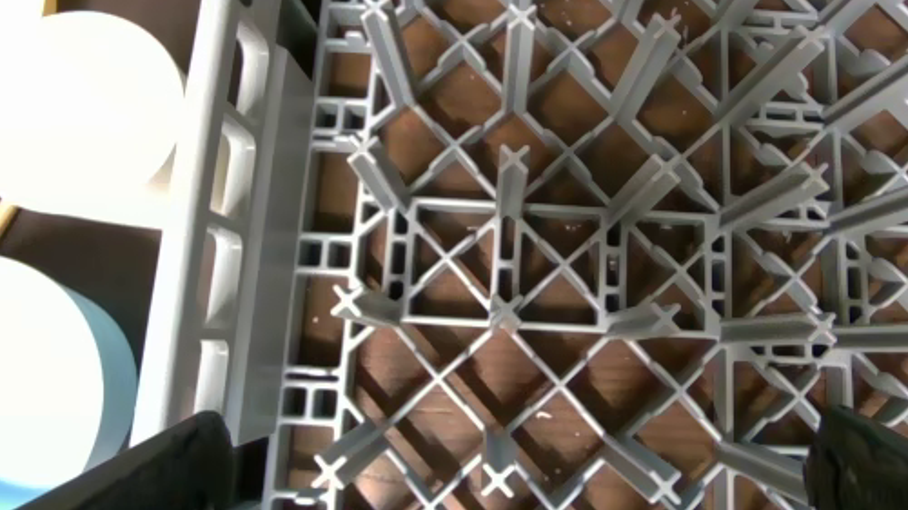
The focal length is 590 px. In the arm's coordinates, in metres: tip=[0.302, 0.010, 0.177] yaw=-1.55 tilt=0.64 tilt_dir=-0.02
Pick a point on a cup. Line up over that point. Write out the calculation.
Cup: pixel (71, 104)
Going straight down, the gripper lands at: (498, 404)
Offset right in the picture ≈ -0.154 m
Offset up in the picture ≈ 0.106 m
Picture right, in the arm's axes = (cos(yaw), sin(yaw)) = (cos(-1.55), sin(-1.55)) = (0.021, -1.000)
Picture up, in the arm's axes = (-sin(yaw), cos(yaw)) = (1.000, 0.021)
Move = offset right × picture right + offset up × picture up = -0.154 × (0.021, -1.000) + 0.106 × (1.000, 0.021) = (0.103, 0.156) m
Target = tip + move = (0.302, 0.010) + (0.103, 0.156) = (0.405, 0.166) m
Distance to move = √(0.103² + 0.156²) = 0.187 m
Lined up to begin with (within 0.02 m)? 0.187 ≥ 0.02, so no
